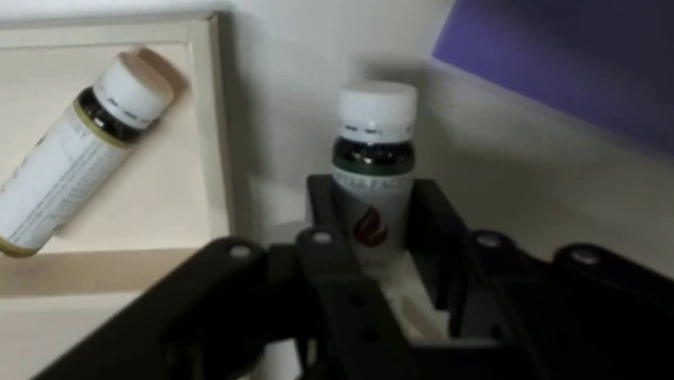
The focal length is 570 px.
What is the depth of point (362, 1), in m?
0.183
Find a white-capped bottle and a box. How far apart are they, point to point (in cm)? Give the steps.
White-capped bottle: pixel (59, 181), depth: about 17.9 cm
Box: pixel (218, 126), depth: about 17.5 cm
Difference in the image plane: about 5.3 cm
Depth difference = 17.9 - 17.5 = 0.4 cm
Straight-line distance = sqrt(difference in the image plane^2 + depth difference^2) = sqrt(5.3^2 + 0.4^2) = 5.3 cm
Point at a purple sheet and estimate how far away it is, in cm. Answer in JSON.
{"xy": [611, 9], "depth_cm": 18.2}
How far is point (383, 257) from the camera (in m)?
0.165
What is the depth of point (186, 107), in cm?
19.3
